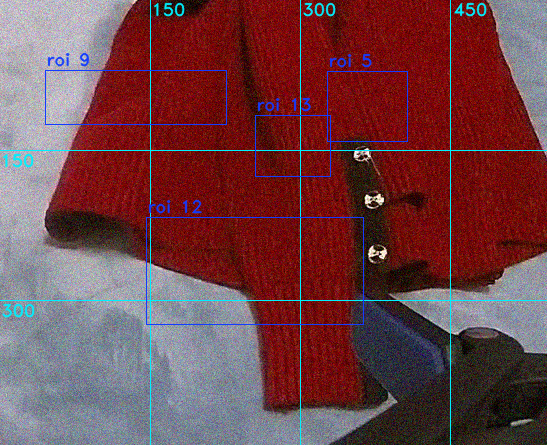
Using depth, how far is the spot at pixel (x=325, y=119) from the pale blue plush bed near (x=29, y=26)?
roughly 32.0 cm
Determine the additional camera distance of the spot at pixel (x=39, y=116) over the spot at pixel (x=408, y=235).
roughly 8.1 cm
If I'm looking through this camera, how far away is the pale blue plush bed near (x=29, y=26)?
roughly 53.7 cm
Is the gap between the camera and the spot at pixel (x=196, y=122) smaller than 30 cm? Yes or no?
no
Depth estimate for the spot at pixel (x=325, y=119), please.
roughly 42.3 cm
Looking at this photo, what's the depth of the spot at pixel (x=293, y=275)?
roughly 37.2 cm
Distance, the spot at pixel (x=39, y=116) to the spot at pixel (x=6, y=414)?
roughly 25.2 cm
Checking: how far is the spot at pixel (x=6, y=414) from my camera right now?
roughly 31.3 cm
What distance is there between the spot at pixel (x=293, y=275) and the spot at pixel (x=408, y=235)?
roughly 7.8 cm
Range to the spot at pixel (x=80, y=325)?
roughly 35.4 cm
